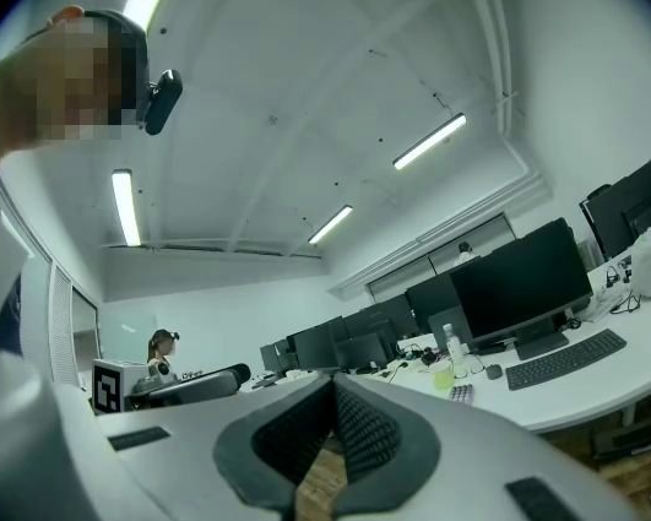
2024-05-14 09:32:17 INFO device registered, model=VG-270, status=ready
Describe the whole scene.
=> This is a wide-angle view of a white-walled office with long lights on the ceiling. A row of dark monitors stands on white desks to the right, along with a keyboard, a mouse and a bottle. A person wearing something dark on their head is in the background on the left, and dark gripper jaws are in the foreground.
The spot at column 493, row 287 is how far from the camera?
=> Approx. 1.9 feet
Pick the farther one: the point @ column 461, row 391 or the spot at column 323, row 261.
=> The spot at column 323, row 261
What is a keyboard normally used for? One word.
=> Typing
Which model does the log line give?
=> The log line gives the model as VG-270.
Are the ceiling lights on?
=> Yes, the ceiling lights are on.
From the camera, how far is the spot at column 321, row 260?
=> Approx. 18.3 feet
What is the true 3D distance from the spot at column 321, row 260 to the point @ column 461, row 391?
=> Approx. 17.0 feet
